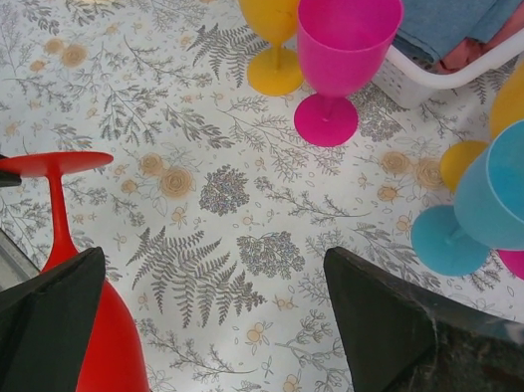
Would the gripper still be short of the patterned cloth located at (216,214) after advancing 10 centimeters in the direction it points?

yes

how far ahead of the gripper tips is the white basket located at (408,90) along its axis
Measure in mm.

267 millimeters

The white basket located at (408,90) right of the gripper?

yes

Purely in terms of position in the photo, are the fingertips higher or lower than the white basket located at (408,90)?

lower

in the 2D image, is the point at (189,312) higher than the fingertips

no

